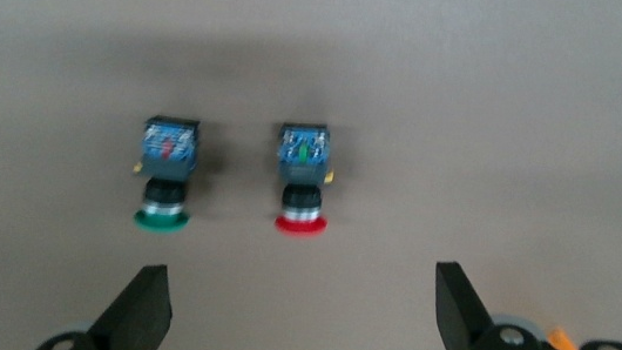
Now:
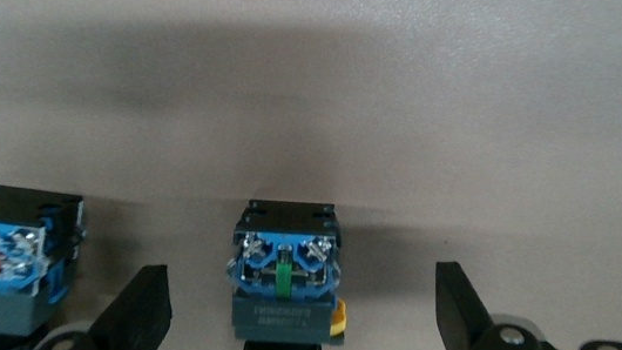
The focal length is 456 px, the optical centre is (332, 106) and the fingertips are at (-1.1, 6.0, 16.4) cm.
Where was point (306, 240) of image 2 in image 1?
[314, 135]
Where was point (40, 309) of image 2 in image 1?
[187, 171]
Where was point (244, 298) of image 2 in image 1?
[285, 163]
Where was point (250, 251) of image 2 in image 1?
[287, 141]
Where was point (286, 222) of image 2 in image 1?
[304, 127]
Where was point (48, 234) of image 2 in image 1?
[192, 134]
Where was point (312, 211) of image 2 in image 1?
[316, 126]
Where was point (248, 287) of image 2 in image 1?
[286, 158]
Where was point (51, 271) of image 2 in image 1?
[191, 153]
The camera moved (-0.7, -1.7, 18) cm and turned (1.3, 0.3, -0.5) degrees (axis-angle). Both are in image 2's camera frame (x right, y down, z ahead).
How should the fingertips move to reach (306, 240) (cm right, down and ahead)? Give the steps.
In image 1: (314, 135)
Lens distortion: small
Without the rotation = (314, 135) rotated by (-1.3, -0.3, 0.5) degrees = (311, 145)
Shift in y = 145 - 240 = -95 px
Pixels from centre = 145 - 106 = 39 px
Depth = (focal length * move down - pixels from centre * move ahead) / shift = (456 * (-1.7) - 39 * 18) / (-95) = (-775.2 - 702) / (-95) = -1477.2 / (-95) = 15.5 cm
Right of the camera = (x - centre x) * depth / focal length = (306 - 332) * 15.5 / 456 = -0.9 cm
Down from the camera = (y - centre y) * depth / focal length = (240 - 106) * 15.5 / 456 = 4.6 cm
From the fingertips = (right, down, depth) - fingertips = (-0.9, 4.6, 15.5) - (-1.1, 6.0, 16.4) = (0.2, -1.4, -0.9) cm
Would the fingertips close on that exact spot? maybe
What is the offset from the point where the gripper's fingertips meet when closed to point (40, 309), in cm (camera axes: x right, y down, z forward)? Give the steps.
In image 1: (187, 171)
Lens distortion: small
Without the rotation = (187, 171) rotated by (-1.3, -0.3, 0.5) degrees = (183, 180)
Shift in x = 183 - 40 = 143 px
Pixels from centre = 183 - 332 = -149 px
Depth = (focal length * move right - pixels from centre * move ahead) / shift = (456 * (-0.7) - (-149) * 18) / 143 = (-319.2 - (-2682)) / 143 = 2362.8 / 143 = 16.5 cm
Right of the camera ~ -10.7 cm
Down from the camera ~ 7.5 cm
From the fingertips = (right, down, depth) - fingertips = (-10.7, 7.5, 16.5) - (-1.1, 6.0, 16.4) = (-9.6, 1.5, 0.1) cm
Would the fingertips close on that exact spot? no
